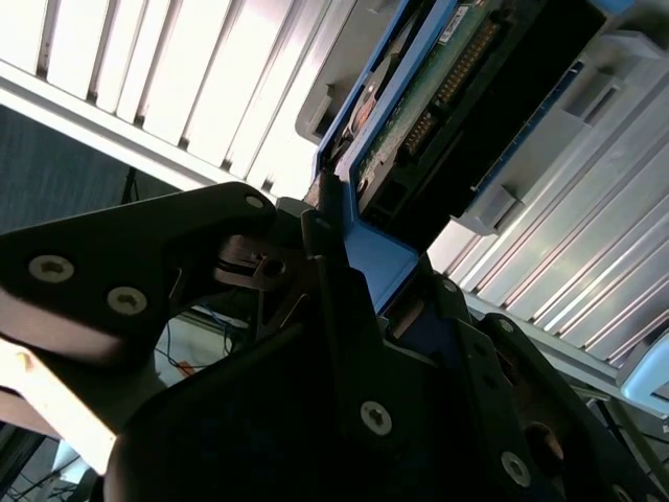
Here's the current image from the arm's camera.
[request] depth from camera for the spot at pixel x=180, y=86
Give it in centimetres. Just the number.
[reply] 33.3
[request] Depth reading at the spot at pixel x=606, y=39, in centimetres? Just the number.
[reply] 29.9
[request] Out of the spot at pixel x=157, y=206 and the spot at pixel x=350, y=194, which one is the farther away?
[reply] spot at pixel x=350, y=194
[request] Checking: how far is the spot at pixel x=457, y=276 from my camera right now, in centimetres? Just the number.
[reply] 41.9
